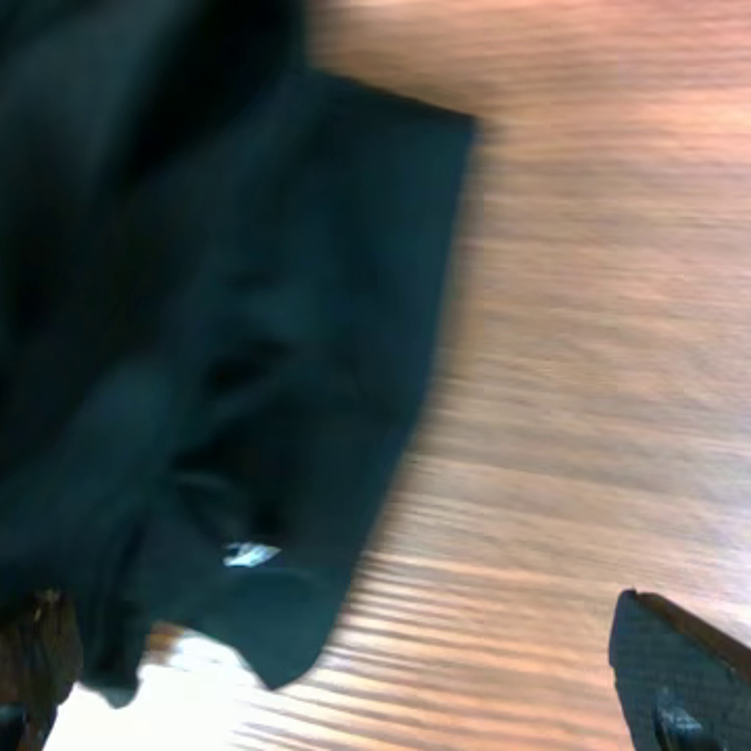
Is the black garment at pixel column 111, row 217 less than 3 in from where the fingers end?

nope

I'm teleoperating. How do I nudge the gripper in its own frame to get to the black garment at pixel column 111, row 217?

left by 2.6 in, up by 1.3 in and forward by 4.6 in

